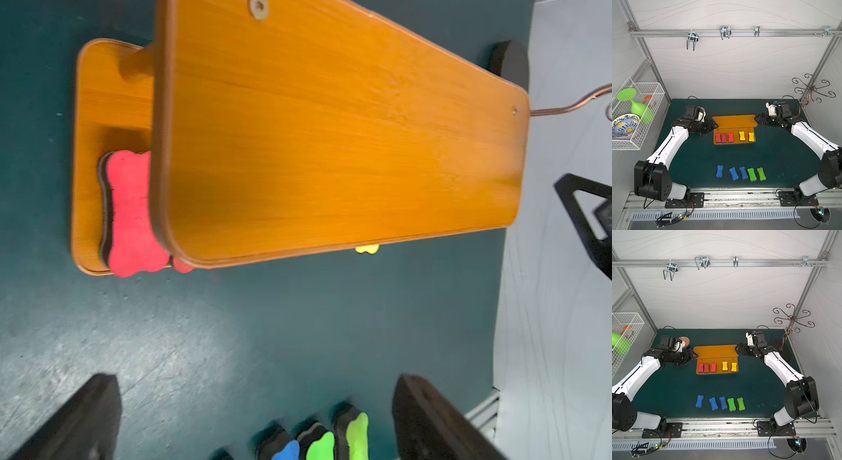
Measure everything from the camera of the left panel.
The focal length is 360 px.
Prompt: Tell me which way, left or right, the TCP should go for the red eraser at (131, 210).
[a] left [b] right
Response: [a] left

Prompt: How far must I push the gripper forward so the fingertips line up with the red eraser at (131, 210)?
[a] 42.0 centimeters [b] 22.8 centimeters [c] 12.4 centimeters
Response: [c] 12.4 centimeters

